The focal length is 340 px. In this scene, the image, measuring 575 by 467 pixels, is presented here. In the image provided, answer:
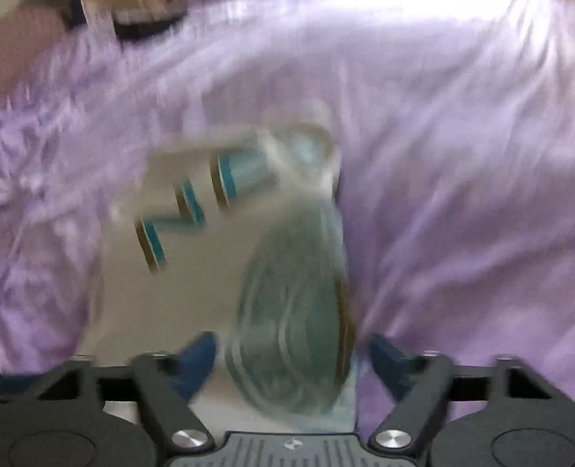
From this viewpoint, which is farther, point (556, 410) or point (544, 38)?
point (544, 38)

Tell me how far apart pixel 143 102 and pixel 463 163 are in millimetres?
543

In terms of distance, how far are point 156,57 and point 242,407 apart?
2.844 feet

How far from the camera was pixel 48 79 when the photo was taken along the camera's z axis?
2.521 ft

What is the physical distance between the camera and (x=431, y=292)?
0.211 meters

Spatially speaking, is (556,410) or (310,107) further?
(310,107)

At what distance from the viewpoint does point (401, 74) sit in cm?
43.3

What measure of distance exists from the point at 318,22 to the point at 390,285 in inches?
26.99

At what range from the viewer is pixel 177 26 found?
1.004 meters

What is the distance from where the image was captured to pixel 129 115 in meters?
0.549

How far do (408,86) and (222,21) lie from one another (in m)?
0.728

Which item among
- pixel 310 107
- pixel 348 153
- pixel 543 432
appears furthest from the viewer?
pixel 310 107

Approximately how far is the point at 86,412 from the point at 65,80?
42.07 inches

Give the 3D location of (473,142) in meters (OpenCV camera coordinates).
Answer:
(0.184, -0.093, 0.301)

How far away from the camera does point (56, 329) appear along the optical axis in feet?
0.909

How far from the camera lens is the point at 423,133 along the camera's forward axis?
12.80 inches

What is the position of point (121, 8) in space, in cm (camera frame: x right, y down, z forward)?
(-79.0, -109.3, 126.4)

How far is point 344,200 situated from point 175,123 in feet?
1.031

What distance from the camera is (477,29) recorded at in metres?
0.542

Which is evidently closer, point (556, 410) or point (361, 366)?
point (556, 410)

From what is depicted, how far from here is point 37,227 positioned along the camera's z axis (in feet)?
1.313

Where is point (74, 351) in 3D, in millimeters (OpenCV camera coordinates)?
(-194, 103, 258)

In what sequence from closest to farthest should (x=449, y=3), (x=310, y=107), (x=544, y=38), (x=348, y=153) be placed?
(x=348, y=153)
(x=310, y=107)
(x=544, y=38)
(x=449, y=3)
